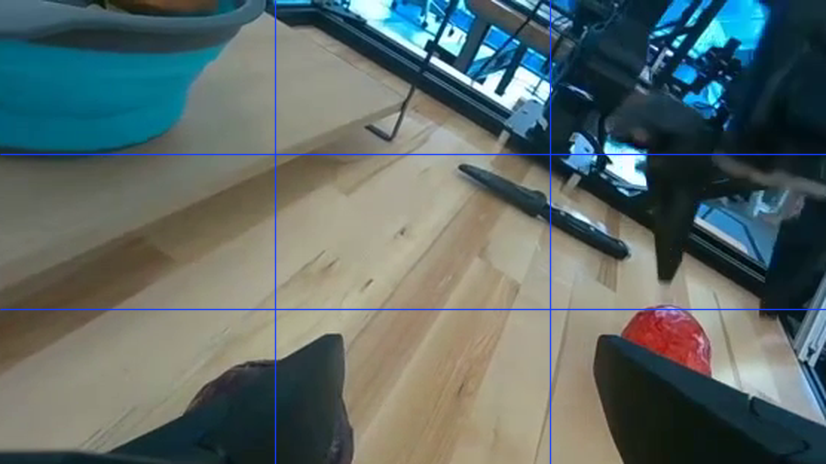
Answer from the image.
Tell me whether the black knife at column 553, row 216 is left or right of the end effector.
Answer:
right
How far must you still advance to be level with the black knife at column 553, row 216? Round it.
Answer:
about 0.40 meters
